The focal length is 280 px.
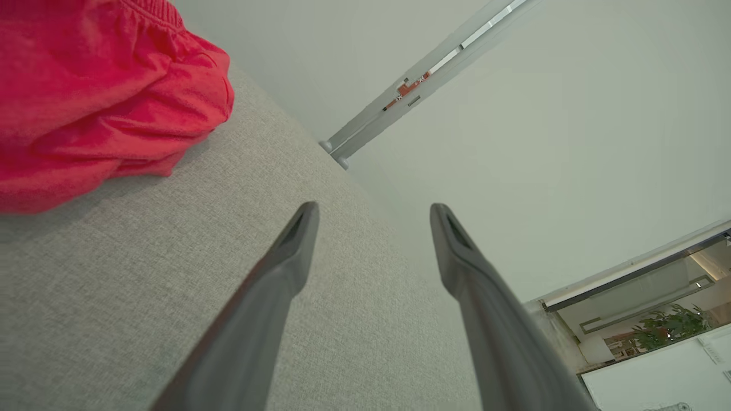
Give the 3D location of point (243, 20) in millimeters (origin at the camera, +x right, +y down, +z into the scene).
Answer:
(-270, -388, 605)

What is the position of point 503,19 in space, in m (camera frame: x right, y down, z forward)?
(0.298, -0.378, 0.585)

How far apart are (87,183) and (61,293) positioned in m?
0.056

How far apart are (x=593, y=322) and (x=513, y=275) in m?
3.901

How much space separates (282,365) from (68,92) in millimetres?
199

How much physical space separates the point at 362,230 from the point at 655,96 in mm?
831

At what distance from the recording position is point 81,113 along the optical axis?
125 mm

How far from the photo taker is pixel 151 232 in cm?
17.2

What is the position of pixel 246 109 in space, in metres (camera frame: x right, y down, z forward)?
(-0.139, -0.101, 0.324)

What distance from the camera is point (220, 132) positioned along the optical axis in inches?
10.41

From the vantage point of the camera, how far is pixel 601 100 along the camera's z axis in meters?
0.667

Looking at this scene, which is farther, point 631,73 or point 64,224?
point 631,73

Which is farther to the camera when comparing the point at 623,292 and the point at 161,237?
the point at 623,292

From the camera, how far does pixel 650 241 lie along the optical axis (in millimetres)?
915

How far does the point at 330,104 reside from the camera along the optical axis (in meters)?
0.708

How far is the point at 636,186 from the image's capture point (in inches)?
31.42

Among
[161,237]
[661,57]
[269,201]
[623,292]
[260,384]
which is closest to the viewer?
[260,384]

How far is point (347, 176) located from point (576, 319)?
4.620 meters

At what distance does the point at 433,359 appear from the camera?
334 millimetres

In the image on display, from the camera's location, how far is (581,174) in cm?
78.5

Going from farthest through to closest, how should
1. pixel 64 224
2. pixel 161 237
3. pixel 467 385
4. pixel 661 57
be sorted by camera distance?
1. pixel 661 57
2. pixel 467 385
3. pixel 161 237
4. pixel 64 224

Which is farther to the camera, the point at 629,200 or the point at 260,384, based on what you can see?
the point at 629,200

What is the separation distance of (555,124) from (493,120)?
164mm
